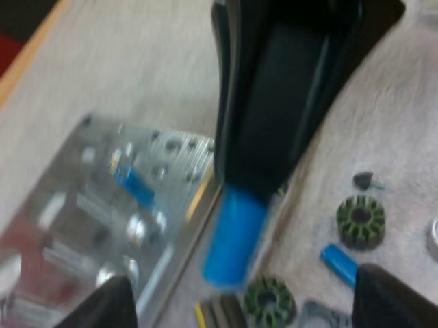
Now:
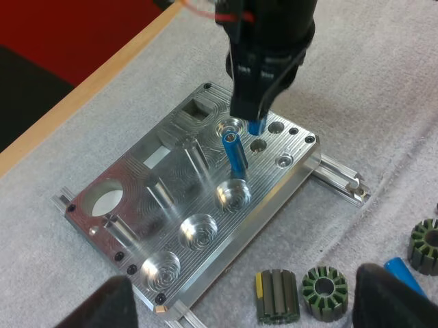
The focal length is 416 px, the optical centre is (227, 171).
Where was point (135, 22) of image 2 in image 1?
[2, 65]
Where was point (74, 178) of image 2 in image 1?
out of view
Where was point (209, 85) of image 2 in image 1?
[89, 117]
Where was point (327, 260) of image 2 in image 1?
[265, 269]
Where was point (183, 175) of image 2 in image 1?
[86, 223]
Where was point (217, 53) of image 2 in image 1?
[94, 78]
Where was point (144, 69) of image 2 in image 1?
[17, 114]
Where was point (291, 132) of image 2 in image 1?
[191, 145]
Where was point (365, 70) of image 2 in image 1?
hidden
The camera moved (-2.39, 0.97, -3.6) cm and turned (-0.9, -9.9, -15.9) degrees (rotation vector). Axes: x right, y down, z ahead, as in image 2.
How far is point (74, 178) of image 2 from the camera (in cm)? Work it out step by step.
Same point in image 1: out of view, so can't triangulate
Estimated depth ≈ 55.0 cm
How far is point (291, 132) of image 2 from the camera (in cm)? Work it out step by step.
Same point in image 1: (191, 145)
Lens distortion: small
Without the rotation = (191, 145) rotated by (0.9, 9.9, 15.9) degrees = (272, 140)
Disparity in x = 272 − 291 = -19 px
Pixels from centre = 272 − 227 = 45 px
Depth = (focal length × move right − pixels from centre × move ahead) / disparity = (416 × (-2.39) − 45 × (-3.6)) / (-19) = (-994.24 − (-162)) / (-19) = -832.24 / (-19) = 43.8 cm
